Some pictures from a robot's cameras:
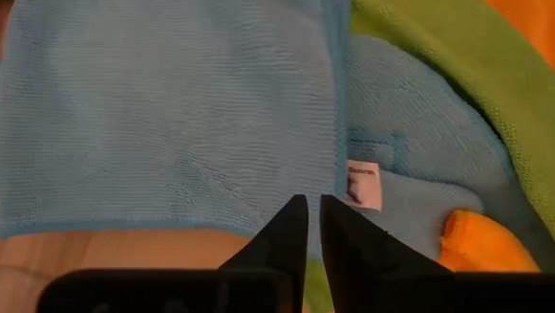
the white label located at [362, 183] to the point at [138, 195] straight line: 0.121m.
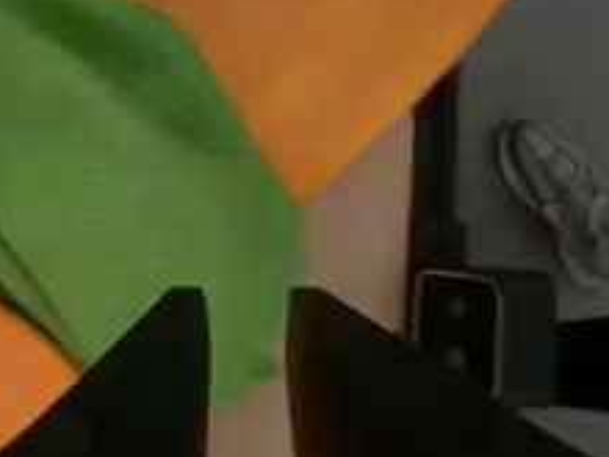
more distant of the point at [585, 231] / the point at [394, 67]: The point at [585, 231].
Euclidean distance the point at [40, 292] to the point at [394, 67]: 0.159m.
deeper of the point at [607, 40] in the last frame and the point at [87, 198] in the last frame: The point at [607, 40] in the last frame.
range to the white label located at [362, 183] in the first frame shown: 0.136m.
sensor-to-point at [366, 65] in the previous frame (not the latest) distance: 0.150m.
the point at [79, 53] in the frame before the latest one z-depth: 0.170m.
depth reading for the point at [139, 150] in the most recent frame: 0.245m.
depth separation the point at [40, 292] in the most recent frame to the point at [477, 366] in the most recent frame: 0.060m.
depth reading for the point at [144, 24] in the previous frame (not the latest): 0.162m.
